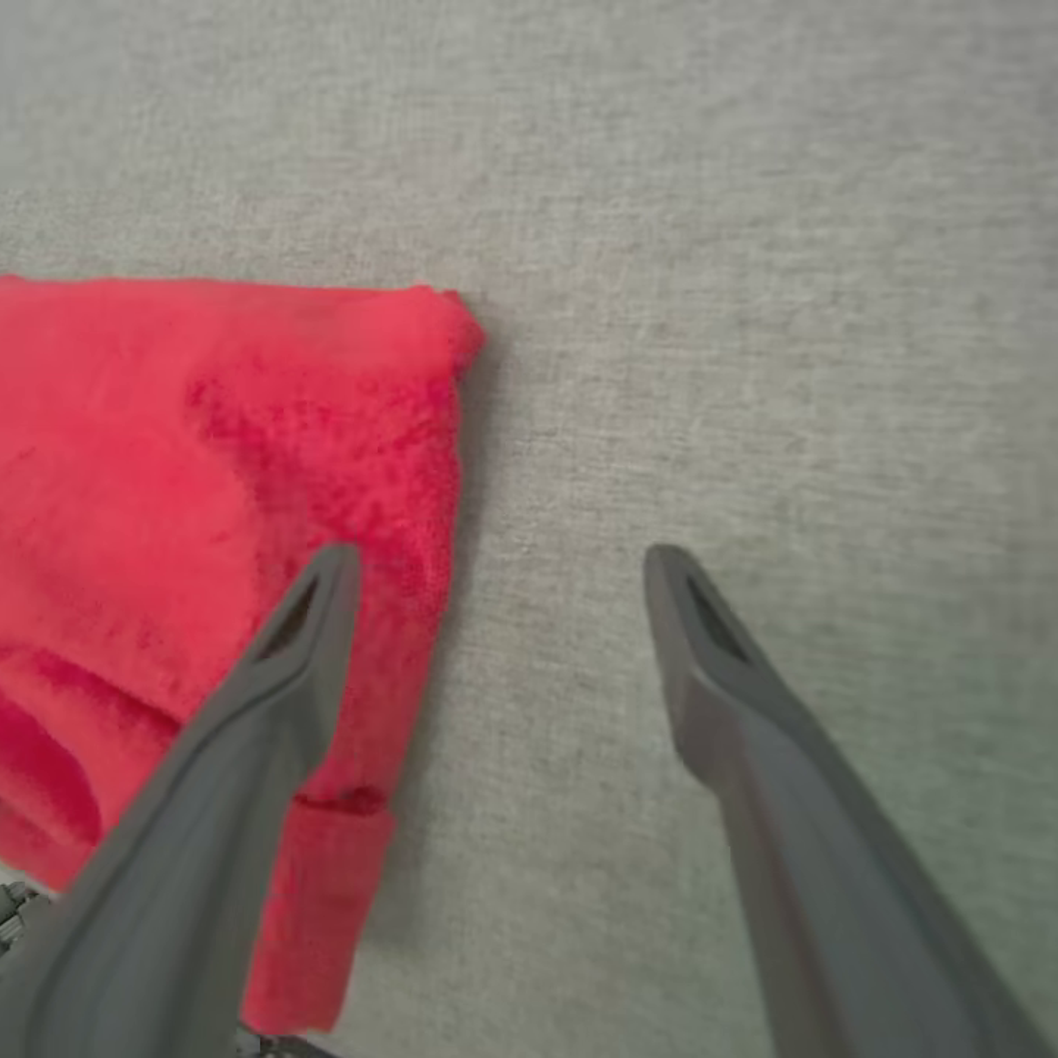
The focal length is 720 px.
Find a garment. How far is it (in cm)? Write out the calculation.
Pixel: (66, 460)
Edge pixels: (48, 883), (126, 281)
Apparent size = √((126 - 48)² + (883 - 281)²) = 607 px
Actual size ≈ 13.6 cm
Depth = focal length × actual size / apparent size = 720 × 13.6 / 607 = 16.1 cm
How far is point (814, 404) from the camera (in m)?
0.12
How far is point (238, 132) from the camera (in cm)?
19.0
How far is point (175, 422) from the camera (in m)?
0.14
